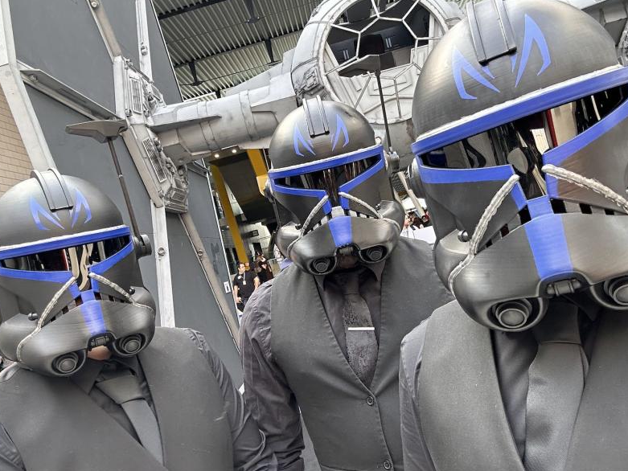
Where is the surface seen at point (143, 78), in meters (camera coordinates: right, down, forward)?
(-1.82, -1.68, 5.29)

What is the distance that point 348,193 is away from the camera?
1744mm

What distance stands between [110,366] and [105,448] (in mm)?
258

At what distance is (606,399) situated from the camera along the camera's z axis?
678 mm

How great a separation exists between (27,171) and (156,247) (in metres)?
2.39

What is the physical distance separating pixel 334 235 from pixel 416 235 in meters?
2.81

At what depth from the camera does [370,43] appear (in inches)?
198

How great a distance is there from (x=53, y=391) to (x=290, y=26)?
11.1m

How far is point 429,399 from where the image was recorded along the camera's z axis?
2.74ft

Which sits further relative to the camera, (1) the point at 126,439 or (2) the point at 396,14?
(2) the point at 396,14

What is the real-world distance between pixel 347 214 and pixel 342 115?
0.43 meters

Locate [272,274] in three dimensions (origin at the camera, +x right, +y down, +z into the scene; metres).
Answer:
(-0.82, 0.79, 9.78)

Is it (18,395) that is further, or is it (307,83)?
(307,83)

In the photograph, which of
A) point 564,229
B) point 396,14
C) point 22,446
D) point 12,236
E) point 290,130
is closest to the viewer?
point 564,229

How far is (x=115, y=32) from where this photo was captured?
496 centimetres

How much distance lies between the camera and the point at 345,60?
5013mm

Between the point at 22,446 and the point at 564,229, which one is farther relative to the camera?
the point at 22,446

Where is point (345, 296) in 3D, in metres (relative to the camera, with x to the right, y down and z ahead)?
(0.11, 0.22, 1.71)

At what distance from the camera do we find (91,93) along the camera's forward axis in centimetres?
427

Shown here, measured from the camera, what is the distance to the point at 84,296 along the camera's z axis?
136cm

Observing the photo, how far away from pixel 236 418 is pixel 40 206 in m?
0.85

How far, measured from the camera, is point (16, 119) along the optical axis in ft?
10.7

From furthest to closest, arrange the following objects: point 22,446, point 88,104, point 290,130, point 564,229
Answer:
point 88,104 > point 290,130 > point 22,446 > point 564,229
